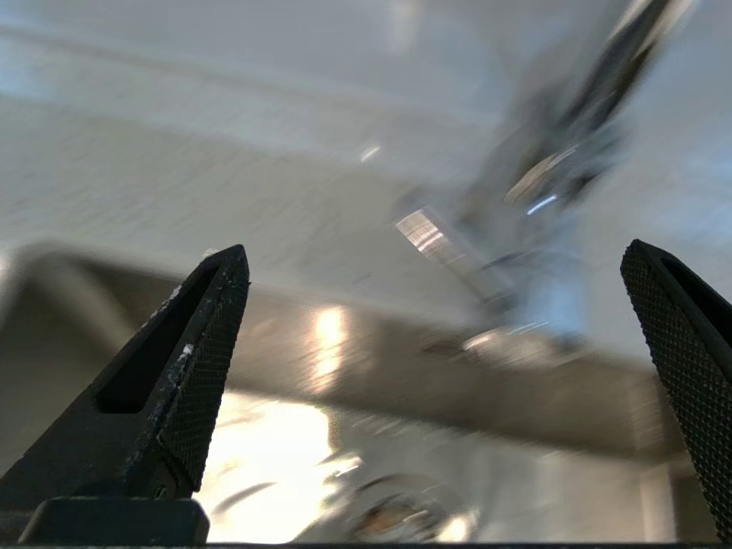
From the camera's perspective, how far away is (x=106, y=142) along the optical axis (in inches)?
12.09

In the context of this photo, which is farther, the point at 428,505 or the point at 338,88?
the point at 428,505

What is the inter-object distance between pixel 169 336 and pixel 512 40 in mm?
224

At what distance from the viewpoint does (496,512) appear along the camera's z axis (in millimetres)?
406

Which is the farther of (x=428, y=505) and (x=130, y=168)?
(x=428, y=505)

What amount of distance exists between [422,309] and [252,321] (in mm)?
110

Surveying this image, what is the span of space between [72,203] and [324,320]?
15.5 cm

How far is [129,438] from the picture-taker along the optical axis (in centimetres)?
7.2

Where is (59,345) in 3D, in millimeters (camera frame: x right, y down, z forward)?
(-189, 44, 315)

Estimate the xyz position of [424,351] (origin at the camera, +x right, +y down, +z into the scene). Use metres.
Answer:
(0.037, 0.048, 0.309)

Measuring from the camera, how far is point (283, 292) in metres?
0.276

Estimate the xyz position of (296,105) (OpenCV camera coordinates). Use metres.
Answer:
(-0.040, -0.097, 0.289)

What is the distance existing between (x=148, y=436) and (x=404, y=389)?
30.9cm

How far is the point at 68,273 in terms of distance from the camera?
293 mm

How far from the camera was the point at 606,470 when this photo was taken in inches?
16.62

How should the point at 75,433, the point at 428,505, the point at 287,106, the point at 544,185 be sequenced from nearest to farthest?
1. the point at 75,433
2. the point at 544,185
3. the point at 287,106
4. the point at 428,505

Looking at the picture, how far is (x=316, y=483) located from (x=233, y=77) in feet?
1.048

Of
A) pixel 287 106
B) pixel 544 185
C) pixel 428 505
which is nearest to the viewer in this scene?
pixel 544 185

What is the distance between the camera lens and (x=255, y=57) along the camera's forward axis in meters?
0.273

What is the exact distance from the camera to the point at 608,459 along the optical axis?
425 millimetres

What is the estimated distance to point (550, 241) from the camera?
8.24 inches

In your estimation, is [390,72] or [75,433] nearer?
[75,433]

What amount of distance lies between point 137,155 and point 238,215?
0.074 m
